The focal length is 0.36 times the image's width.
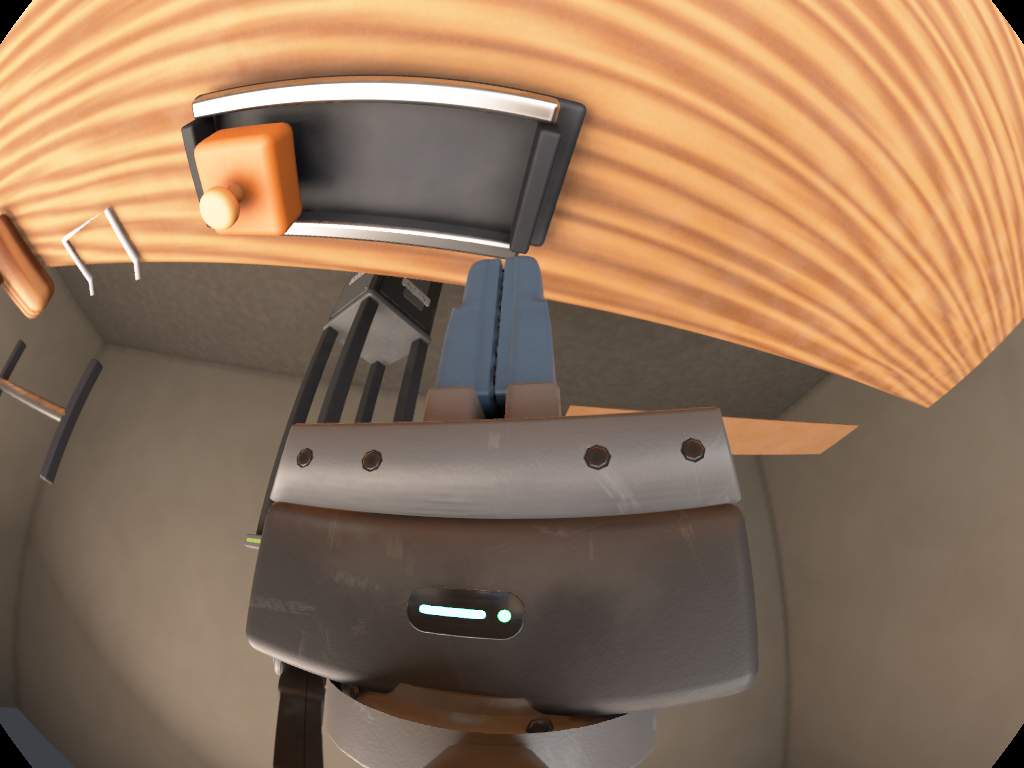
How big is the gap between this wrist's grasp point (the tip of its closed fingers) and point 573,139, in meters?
0.097

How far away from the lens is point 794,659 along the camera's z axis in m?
1.176

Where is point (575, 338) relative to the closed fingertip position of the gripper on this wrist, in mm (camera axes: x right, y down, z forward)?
(240, -143, 1252)

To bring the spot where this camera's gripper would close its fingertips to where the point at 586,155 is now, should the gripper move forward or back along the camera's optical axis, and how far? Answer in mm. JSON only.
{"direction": "forward", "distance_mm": 40}

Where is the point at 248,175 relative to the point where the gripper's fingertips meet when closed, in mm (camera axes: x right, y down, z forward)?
(-118, -64, -10)

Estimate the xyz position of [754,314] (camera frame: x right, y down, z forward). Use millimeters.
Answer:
(197, -56, 252)

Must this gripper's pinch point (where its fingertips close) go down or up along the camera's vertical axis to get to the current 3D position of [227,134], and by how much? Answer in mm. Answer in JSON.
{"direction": "up", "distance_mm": 85}

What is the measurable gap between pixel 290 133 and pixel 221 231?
0.064 m

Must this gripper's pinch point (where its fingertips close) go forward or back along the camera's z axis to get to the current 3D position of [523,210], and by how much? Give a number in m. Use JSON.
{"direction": "forward", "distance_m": 0.034}

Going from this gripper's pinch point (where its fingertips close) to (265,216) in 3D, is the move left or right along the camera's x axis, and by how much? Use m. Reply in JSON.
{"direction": "left", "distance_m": 0.118}

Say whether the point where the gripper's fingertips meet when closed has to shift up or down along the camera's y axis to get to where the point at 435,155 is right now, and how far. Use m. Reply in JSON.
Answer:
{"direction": "up", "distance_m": 0.086}

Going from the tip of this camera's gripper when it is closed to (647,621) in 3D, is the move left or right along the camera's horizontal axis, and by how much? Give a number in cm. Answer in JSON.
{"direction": "right", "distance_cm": 2.0}

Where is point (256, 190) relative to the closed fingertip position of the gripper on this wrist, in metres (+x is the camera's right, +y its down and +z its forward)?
(-0.117, -0.059, -0.003)

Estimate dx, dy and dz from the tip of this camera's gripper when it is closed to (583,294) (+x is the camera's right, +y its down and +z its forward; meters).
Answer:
(0.050, -0.033, 0.123)

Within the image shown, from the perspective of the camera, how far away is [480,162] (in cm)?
16.3

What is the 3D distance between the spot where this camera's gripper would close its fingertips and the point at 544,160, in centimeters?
7.0

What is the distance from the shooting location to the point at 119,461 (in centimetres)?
111.1

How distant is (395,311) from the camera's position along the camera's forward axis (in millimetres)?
661

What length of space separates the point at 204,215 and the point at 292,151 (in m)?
0.051

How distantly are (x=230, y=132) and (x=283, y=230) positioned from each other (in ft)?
0.197
